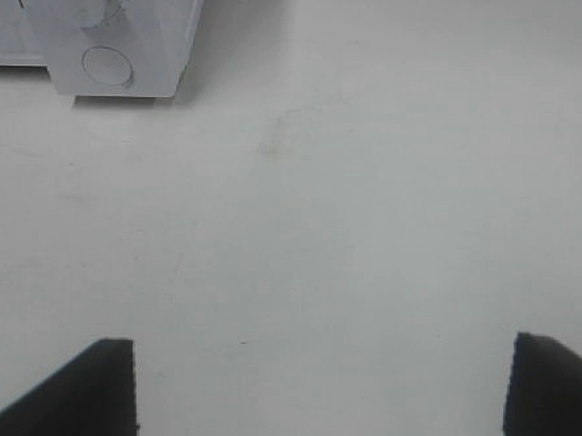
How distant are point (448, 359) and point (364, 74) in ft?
0.901

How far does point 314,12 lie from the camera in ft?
2.044

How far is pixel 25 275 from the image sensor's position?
1.416ft

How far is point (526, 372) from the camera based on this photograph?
110 mm

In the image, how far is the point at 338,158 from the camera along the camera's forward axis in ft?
1.624

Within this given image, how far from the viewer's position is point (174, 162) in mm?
496

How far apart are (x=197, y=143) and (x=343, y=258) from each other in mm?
155

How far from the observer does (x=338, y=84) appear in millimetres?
553

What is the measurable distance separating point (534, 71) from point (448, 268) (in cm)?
23.4

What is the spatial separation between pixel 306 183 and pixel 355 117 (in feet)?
0.273

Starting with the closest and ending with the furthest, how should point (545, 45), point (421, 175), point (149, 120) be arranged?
point (421, 175) → point (149, 120) → point (545, 45)

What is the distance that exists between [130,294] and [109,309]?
0.015 meters

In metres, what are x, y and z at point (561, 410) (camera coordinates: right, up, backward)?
(0.041, -0.029, -0.097)

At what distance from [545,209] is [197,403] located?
271mm

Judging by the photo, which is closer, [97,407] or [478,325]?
[97,407]

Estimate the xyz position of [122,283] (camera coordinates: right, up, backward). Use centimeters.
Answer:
(-10.7, -4.1, -42.6)

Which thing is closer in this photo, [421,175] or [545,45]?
[421,175]

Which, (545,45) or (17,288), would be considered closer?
(17,288)

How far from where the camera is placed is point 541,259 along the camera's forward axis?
429mm

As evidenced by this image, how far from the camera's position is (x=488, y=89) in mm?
545

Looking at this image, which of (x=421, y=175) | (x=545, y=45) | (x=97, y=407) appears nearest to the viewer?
(x=97, y=407)

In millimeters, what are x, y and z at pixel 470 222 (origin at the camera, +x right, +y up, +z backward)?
(125, -3, -451)

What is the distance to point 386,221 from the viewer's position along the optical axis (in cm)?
45.3
